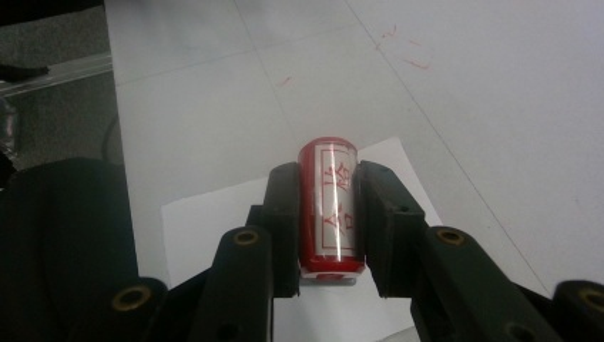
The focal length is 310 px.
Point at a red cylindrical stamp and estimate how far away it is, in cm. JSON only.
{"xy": [329, 262], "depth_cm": 8.5}
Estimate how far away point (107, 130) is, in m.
0.94
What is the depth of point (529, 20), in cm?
26.2
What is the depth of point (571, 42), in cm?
25.1
